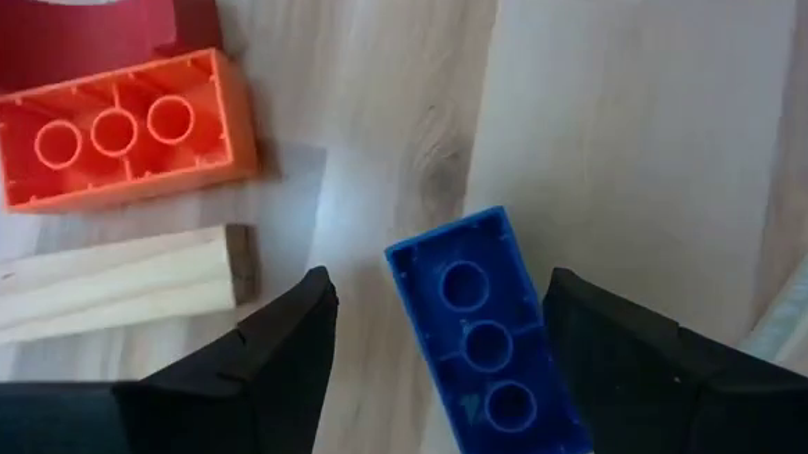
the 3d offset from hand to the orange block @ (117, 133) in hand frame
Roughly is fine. 0.09 m to the left / 0.03 m up / 0.02 m forward
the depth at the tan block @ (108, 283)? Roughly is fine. 0.12 m
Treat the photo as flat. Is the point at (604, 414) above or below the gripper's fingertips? below
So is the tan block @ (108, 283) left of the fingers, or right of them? left
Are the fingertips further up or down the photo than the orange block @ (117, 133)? down
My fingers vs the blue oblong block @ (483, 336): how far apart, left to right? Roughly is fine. 0.01 m to the right
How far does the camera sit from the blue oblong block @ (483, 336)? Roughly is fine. 0.11 m
